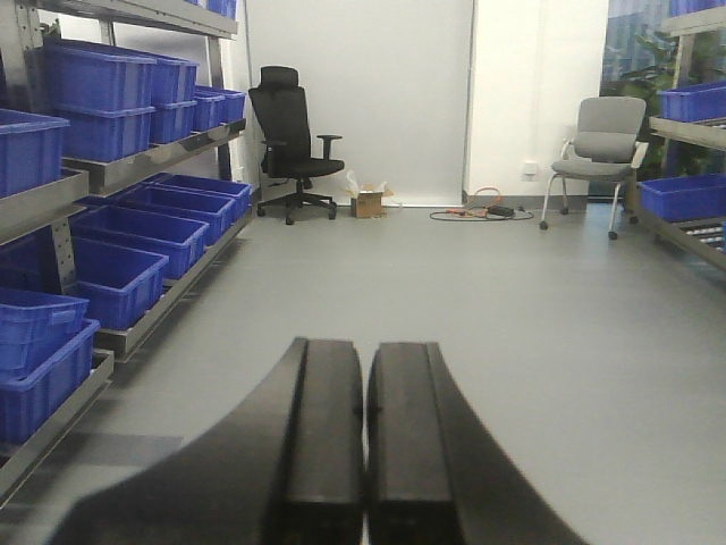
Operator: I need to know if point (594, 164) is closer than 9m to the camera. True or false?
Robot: true
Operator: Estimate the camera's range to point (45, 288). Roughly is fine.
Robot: approximately 1.7m
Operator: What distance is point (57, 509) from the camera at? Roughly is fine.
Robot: approximately 1.4m
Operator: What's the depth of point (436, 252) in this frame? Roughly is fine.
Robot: approximately 3.3m
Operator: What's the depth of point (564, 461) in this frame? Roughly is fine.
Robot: approximately 1.5m
